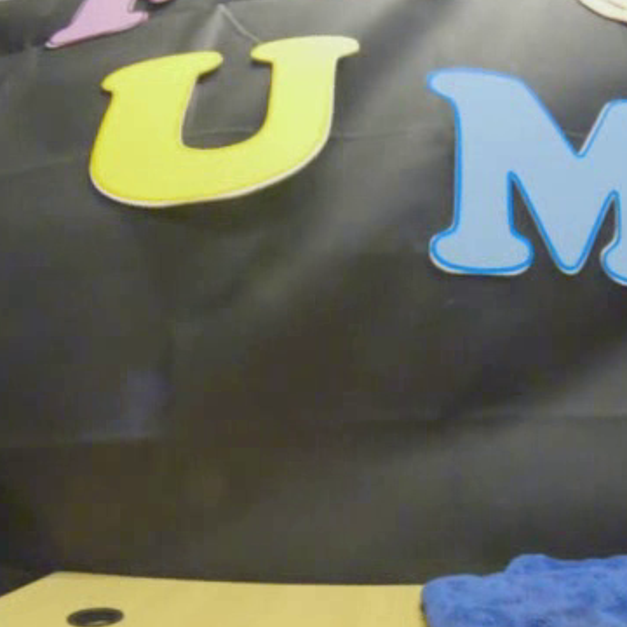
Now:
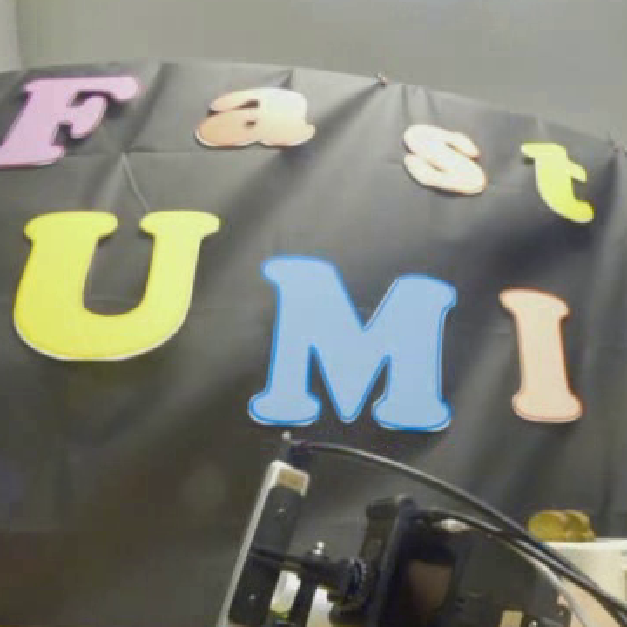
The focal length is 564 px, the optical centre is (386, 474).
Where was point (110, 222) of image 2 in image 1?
[212, 58]
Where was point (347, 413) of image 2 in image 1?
[568, 261]
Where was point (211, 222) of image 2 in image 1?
[347, 43]
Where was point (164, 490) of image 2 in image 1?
[312, 373]
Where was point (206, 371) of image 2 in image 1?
[363, 207]
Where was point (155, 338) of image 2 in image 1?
[287, 165]
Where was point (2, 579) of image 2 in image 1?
[94, 507]
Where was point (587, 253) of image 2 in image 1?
out of view
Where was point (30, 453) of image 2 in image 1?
[118, 336]
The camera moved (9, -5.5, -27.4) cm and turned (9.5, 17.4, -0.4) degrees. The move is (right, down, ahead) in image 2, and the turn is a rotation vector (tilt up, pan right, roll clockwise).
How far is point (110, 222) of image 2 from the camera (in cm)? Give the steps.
In image 1: (212, 58)
Lens distortion: too large to triangulate
Depth by eye ≈ 82.7 cm
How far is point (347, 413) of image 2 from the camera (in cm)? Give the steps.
In image 1: (568, 261)
Lens distortion: too large to triangulate
Depth by eye ≈ 92.7 cm
